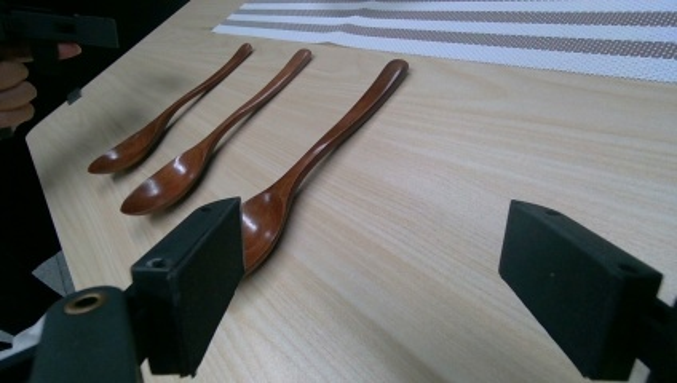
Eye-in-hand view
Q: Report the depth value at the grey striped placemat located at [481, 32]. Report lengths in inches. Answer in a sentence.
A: The grey striped placemat located at [481, 32] appears at a camera distance of 9 in.
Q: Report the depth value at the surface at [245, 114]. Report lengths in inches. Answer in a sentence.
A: The surface at [245, 114] appears at a camera distance of 10 in.
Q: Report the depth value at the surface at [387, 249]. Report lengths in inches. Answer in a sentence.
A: The surface at [387, 249] appears at a camera distance of 6 in.
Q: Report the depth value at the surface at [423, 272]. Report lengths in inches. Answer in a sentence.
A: The surface at [423, 272] appears at a camera distance of 6 in.
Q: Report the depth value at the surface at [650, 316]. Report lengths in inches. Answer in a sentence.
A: The surface at [650, 316] appears at a camera distance of 2 in.
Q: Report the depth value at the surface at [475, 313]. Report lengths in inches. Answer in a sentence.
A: The surface at [475, 313] appears at a camera distance of 5 in.
